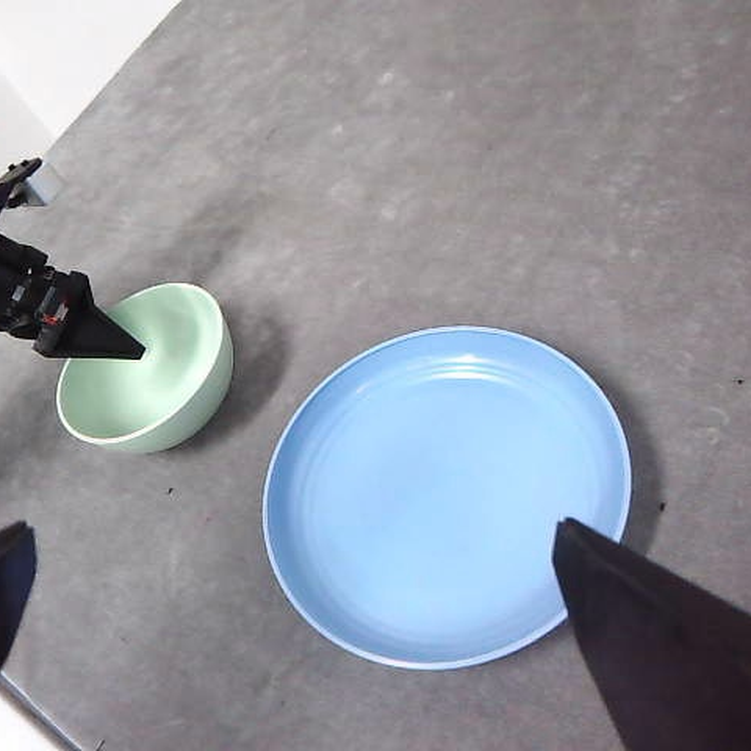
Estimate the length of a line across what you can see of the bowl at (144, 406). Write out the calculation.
Real span ~ 13.2 cm
Edge pixels: (95, 443), (212, 296)
Apparent span = sqrt((212 - 95)**2 + (443 - 296)**2) = 188 px
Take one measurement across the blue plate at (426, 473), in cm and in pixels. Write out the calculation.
Real span ~ 19.6 cm
Edge pixels: (342, 645), (545, 346)
Apparent span = sqrt((545 - 342)**2 + (645 - 346)**2) = 361 px
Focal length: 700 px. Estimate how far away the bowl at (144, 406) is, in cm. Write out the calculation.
Distance from the camera = focal length * real span / apparent span = 700 * 13.2 / 188 = 49.1 cm
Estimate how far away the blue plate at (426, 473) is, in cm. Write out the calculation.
Distance from the camera = focal length * real span / apparent span = 700 * 19.6 / 361 = 38.0 cm
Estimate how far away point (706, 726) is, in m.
0.084
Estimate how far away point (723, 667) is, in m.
0.080
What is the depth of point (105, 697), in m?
0.418
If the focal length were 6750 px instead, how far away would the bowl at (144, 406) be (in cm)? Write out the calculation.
Distance from the camera = focal length * real span / apparent span = 6750 * 13.2 / 188 = 473.9 cm
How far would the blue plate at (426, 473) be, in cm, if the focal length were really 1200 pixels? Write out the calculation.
Distance from the camera = focal length * real span / apparent span = 1200 * 19.6 / 361 = 65.2 cm
